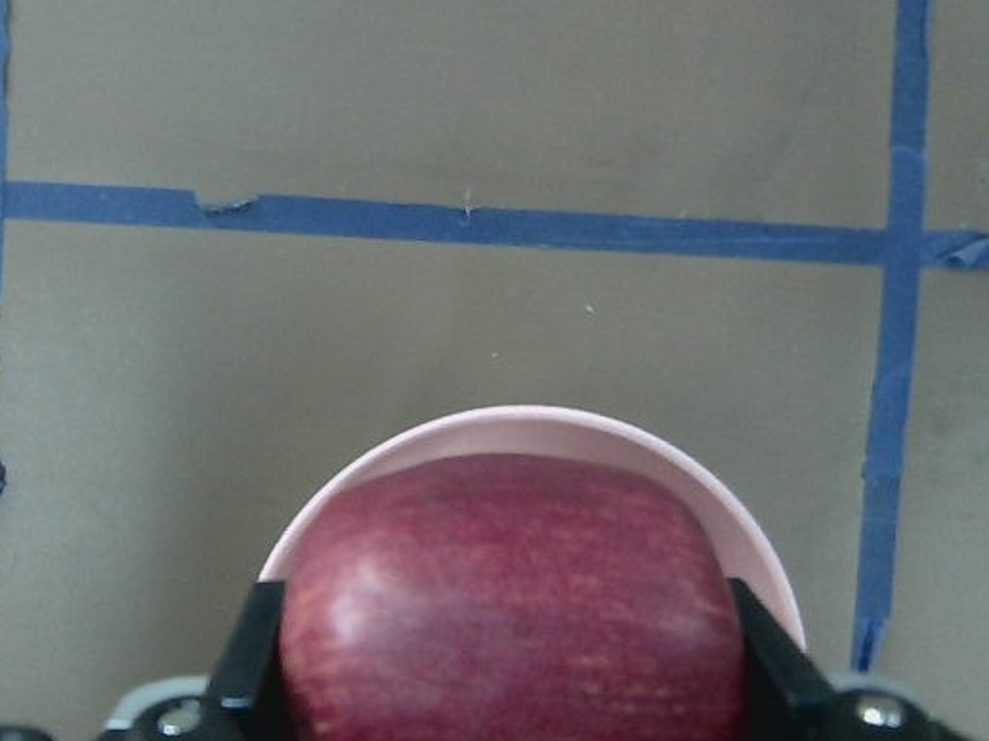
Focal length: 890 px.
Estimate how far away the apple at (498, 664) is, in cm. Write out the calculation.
Real span ~ 6.7 cm
Opposite edges: (281, 664), (741, 664)
Span in pixels = 741 - 281 = 460 px
Distance = focal length * real span / span in pixels = 890 * 6.7 / 460 = 13.0 cm
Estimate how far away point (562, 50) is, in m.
0.235
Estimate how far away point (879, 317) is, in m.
0.241
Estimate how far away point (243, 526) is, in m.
0.238
